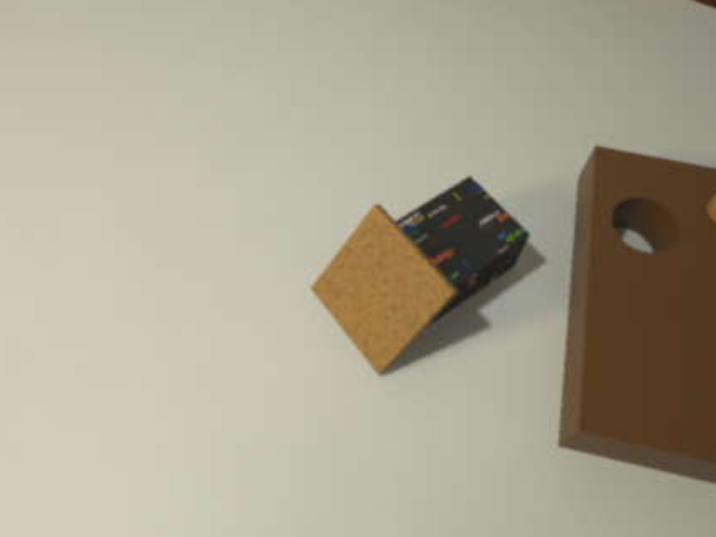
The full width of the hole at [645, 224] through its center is 2 inches.
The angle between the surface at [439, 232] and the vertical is 90 degrees.
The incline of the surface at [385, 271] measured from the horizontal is 47 degrees.
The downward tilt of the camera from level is 60 degrees.
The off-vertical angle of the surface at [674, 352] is 90 degrees.
